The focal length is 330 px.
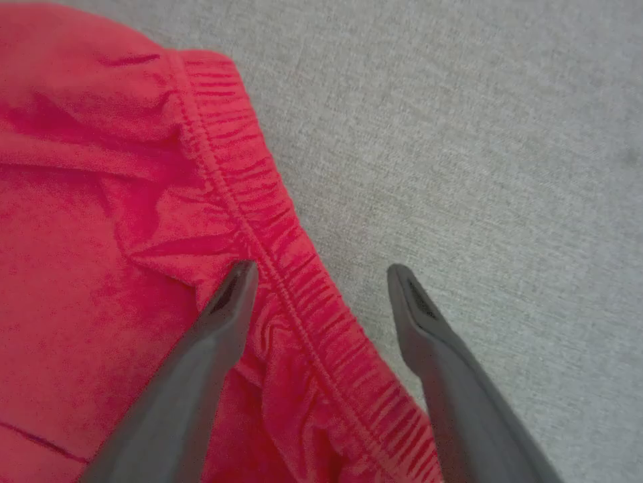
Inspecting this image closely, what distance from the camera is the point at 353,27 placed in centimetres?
12.6

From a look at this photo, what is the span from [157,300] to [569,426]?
16.8cm

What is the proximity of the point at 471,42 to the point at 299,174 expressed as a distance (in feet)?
0.29

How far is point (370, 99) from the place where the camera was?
12.6 centimetres

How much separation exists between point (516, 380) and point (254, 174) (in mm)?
126

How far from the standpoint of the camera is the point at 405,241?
12.6 centimetres

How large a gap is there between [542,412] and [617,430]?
0.124 feet

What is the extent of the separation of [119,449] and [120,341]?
0.07m

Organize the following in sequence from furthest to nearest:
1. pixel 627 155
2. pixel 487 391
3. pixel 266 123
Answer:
pixel 627 155, pixel 266 123, pixel 487 391

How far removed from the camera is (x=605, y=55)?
0.14 metres

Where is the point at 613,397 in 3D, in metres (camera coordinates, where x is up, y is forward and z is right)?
(-0.065, 0.137, 0.121)

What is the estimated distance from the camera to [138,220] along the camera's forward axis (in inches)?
4.31

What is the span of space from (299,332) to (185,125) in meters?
0.07

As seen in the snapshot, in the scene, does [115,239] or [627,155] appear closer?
[115,239]

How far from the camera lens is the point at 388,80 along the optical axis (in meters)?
0.13

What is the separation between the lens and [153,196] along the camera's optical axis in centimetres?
11.0

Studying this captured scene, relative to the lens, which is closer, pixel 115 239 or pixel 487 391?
pixel 487 391

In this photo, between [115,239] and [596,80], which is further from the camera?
[596,80]

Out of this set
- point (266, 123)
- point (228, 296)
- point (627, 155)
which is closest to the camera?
point (228, 296)

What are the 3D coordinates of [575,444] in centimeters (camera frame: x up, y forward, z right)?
(-8.3, 13.4, 10.4)

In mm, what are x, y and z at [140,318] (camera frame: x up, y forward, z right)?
(-26, 109, -62)

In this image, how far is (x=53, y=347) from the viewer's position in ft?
0.34

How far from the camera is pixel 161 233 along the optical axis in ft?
0.35
